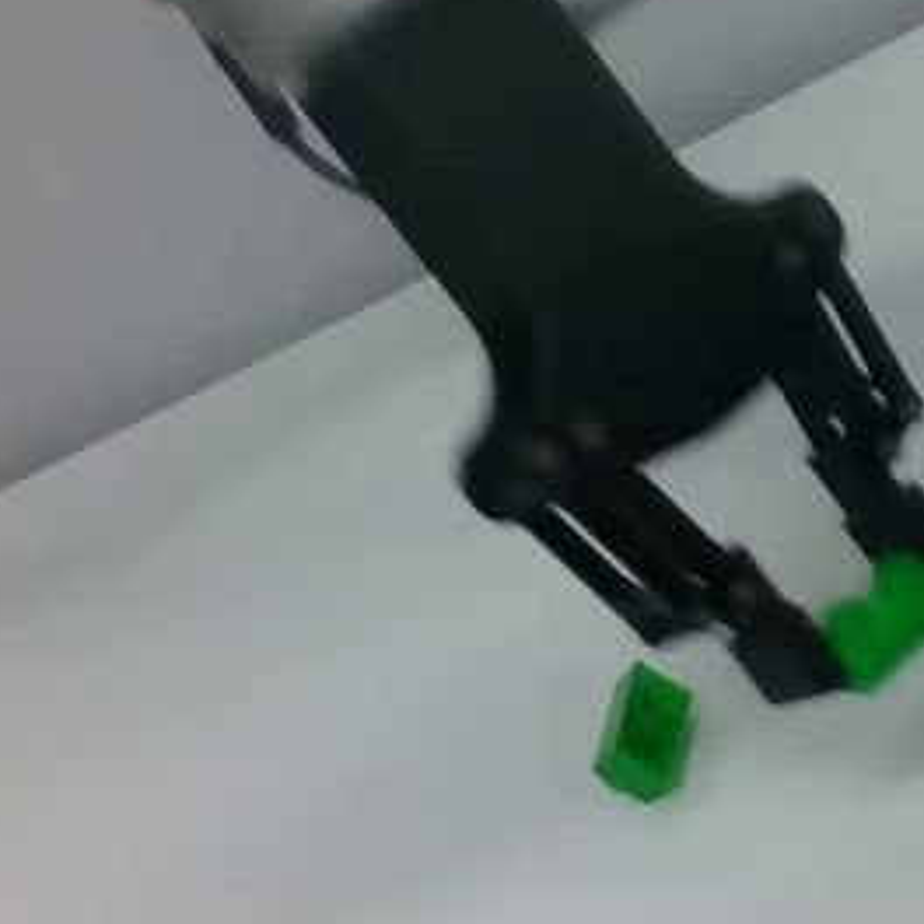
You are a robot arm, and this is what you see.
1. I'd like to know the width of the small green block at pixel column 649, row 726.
20 millimetres
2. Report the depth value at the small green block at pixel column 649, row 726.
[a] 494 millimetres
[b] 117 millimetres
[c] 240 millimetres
a
